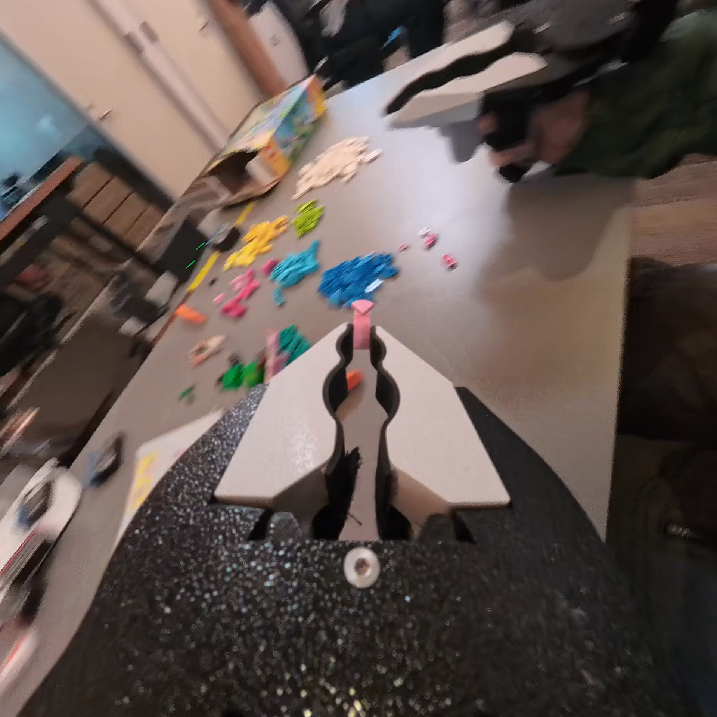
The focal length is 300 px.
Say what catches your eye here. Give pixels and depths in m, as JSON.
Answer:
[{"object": "grey table", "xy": [485, 310], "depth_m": 0.249}]

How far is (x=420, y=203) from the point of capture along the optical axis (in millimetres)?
361

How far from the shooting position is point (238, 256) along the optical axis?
50.7 cm

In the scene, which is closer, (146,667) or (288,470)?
(146,667)

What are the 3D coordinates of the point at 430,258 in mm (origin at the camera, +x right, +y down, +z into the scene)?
(73, -102, 307)

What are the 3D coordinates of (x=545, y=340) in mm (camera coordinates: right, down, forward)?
(134, -13, 216)

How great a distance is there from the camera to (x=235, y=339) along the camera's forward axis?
0.396 m

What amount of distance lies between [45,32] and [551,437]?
479.7 cm

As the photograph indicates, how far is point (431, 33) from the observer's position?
5.185ft

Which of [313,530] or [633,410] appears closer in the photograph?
[313,530]

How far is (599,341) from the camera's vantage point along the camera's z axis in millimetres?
199

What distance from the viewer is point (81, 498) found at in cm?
37.3

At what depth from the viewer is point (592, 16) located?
195 millimetres

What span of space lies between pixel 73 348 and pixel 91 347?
0.075 feet

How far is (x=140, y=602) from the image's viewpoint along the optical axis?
0.049 meters

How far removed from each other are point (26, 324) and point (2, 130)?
2.310 metres

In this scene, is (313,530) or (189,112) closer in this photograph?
(313,530)

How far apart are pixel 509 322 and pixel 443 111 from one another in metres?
0.158
